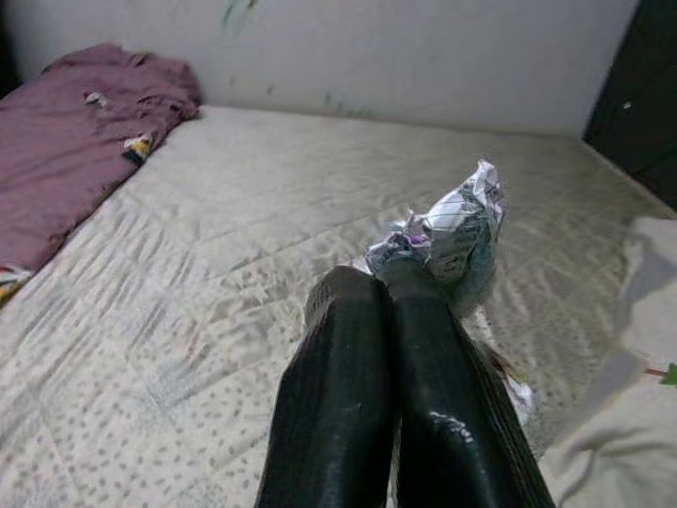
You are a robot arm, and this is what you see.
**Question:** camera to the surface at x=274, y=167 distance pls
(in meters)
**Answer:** 1.037 meters

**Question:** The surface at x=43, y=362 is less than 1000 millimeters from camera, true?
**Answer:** yes

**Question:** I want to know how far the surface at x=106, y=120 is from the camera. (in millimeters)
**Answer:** 1078 millimeters

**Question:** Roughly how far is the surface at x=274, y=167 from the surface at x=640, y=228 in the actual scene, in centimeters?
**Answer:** 75.5 centimeters

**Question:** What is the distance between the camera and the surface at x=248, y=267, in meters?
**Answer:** 0.719 meters

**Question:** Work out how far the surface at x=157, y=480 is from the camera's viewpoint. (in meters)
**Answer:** 0.432 meters

